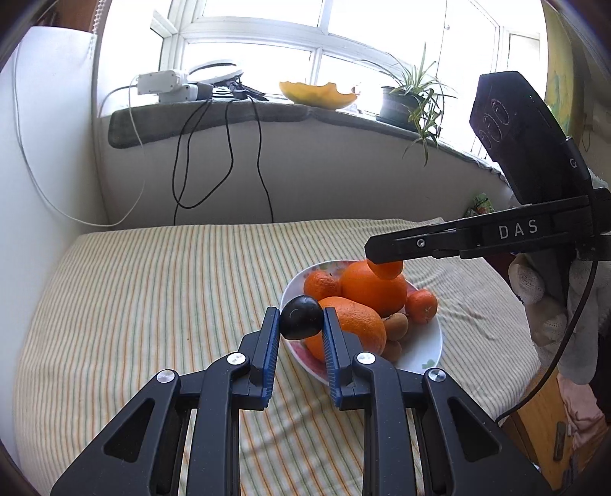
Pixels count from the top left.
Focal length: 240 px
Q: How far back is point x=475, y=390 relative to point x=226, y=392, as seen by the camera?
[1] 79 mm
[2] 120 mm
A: 2
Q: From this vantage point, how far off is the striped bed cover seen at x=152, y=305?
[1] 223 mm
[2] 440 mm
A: 1
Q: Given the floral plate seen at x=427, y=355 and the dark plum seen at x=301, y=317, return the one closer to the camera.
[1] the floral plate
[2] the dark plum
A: 2
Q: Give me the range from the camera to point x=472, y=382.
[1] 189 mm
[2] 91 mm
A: 1
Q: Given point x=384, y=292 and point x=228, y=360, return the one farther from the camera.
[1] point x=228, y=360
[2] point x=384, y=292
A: 2
